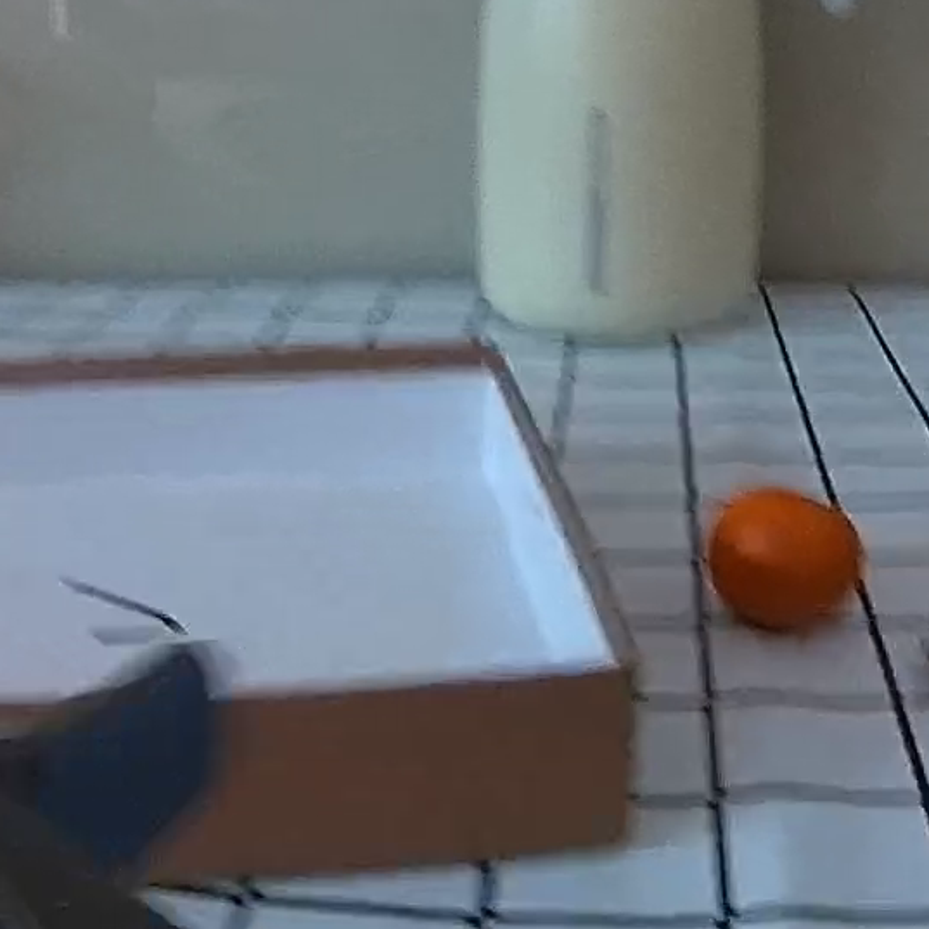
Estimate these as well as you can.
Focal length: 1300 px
Relative to the cream thermos jug, is the round orange at (777,547) farther from or closer to the camera? closer
Check this for me: is the round orange at (777,547) narrower than 20 millimetres? (Y/N) N
To put the round orange at (777,547) at the cream thermos jug, which way in the frame must it move? Answer with up or down. up
